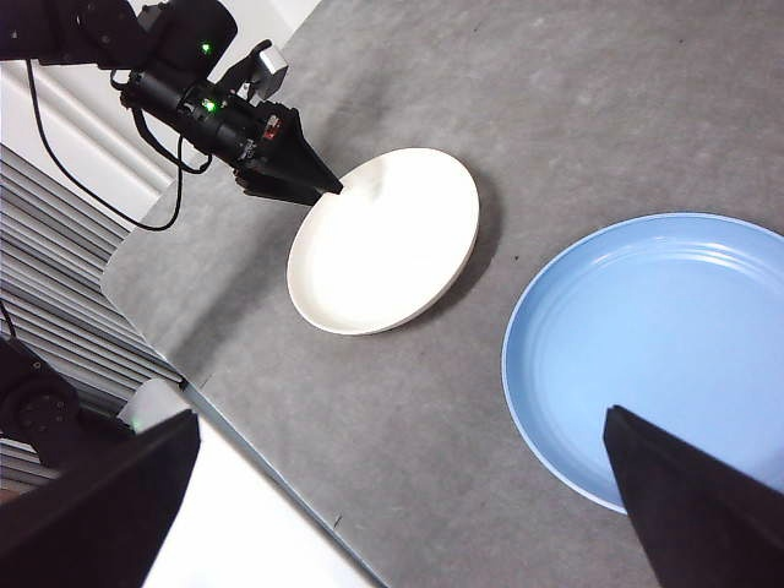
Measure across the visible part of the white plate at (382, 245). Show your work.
True size ~ 19.5 cm
Edges: (308, 319), (462, 165)
Size in pixels = sqrt((462 - 308)**2 + (319 - 165)**2) = 218 px
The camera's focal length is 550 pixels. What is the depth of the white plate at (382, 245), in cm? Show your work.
Distance from the camera = focal length * true size / size in pixels = 550 * 19.5 / 218 = 49.2 cm
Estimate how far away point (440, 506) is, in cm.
38.0
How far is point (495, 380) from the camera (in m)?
0.40
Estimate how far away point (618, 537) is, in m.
0.32
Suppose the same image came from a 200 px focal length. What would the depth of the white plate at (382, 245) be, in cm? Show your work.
Distance from the camera = focal length * true size / size in pixels = 200 * 19.5 / 218 = 17.9 cm
